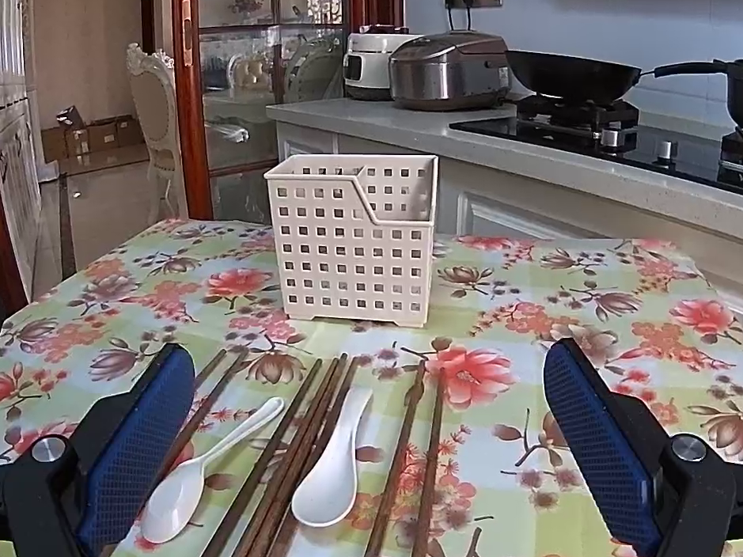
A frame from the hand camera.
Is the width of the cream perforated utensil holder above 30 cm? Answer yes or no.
no

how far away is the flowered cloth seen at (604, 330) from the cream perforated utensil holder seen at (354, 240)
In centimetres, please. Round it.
26

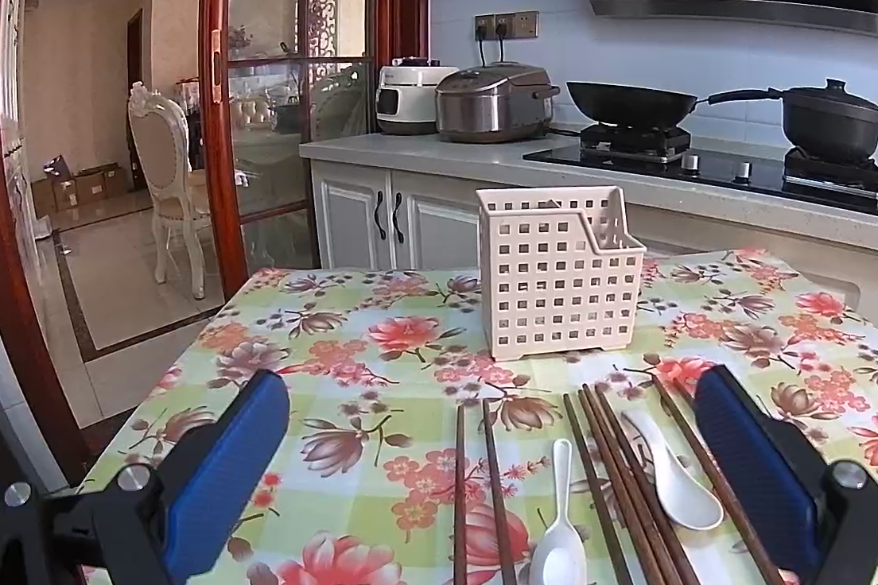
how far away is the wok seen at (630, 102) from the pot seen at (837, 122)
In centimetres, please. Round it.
44

